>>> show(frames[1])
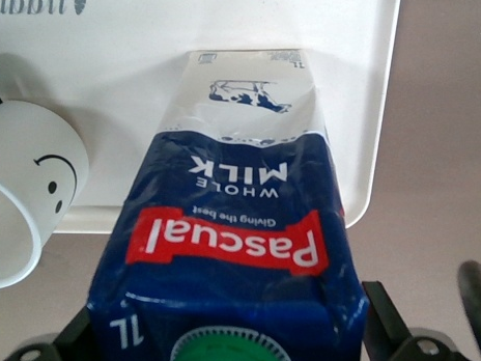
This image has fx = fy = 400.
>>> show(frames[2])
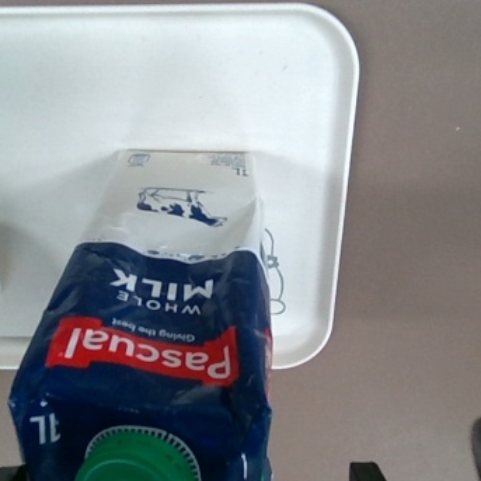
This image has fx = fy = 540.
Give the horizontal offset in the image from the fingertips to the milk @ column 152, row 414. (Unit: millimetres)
8 mm to the left
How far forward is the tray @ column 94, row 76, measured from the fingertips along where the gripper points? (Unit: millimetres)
136 mm
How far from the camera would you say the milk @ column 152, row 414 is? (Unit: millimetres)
137 mm
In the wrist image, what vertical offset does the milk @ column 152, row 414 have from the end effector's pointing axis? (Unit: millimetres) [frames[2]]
27 mm up
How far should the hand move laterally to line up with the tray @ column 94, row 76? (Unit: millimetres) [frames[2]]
56 mm to the left
